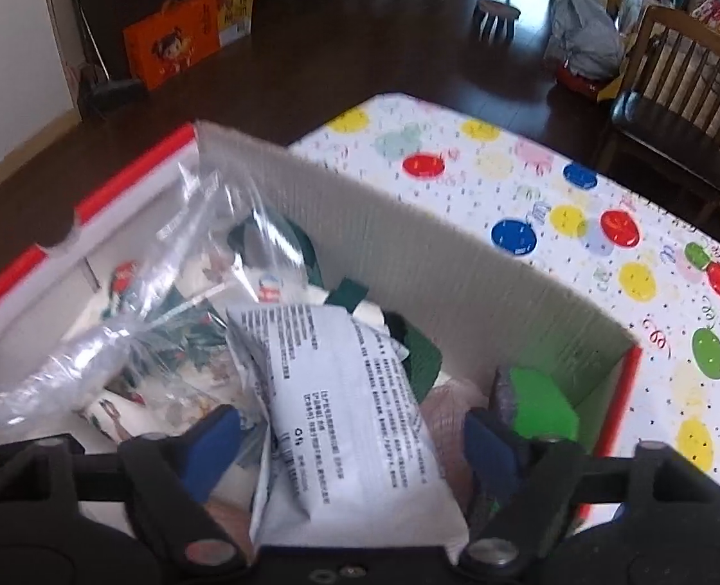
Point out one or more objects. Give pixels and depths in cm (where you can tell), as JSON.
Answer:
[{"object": "desk", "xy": [685, 314], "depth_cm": 34.5}, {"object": "white printed pouch", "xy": [351, 404]}, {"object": "cardboard box", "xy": [428, 249], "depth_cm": 24.0}]

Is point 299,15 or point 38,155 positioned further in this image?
point 299,15

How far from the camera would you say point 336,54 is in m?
2.07

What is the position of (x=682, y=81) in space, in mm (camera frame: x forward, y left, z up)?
(1217, -1074, 710)

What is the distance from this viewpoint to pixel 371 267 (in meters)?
0.27

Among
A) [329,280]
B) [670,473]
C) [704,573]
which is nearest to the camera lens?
[704,573]

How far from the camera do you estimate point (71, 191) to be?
1.40 m

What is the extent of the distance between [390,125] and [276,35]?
2.12 meters

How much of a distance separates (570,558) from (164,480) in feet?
0.23

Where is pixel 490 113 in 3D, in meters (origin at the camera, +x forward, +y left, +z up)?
(1.857, -0.544, 0.749)

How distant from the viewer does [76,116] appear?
161.1cm

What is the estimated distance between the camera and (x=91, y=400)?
0.661 ft

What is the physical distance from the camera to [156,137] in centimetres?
158.5

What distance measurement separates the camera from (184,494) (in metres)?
0.07

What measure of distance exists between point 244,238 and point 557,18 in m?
2.32

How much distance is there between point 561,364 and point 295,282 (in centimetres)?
14.4

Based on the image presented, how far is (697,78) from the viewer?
1150 mm
